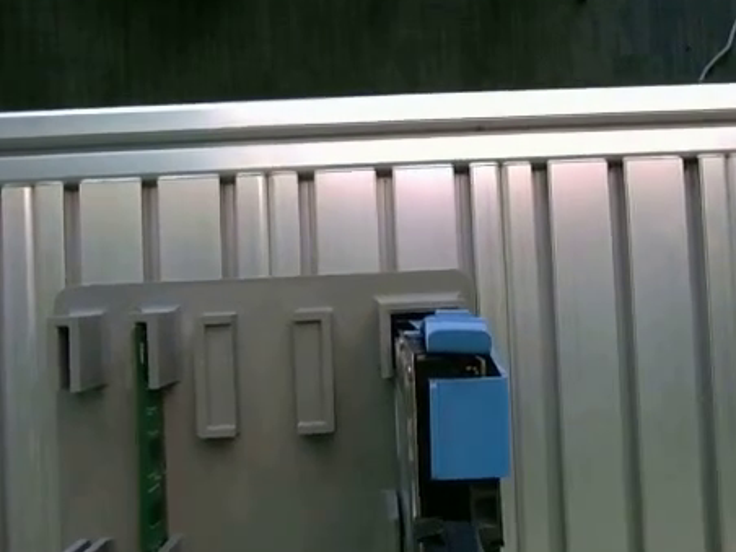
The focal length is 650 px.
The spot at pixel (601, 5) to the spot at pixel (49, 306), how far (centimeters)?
113.1cm
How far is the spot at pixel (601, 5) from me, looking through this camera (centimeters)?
114.8cm
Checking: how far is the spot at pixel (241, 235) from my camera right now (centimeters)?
32.7cm
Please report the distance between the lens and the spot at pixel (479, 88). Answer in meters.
1.140m
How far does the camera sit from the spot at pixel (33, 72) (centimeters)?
115.9cm
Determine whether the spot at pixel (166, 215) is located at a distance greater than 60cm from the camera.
no
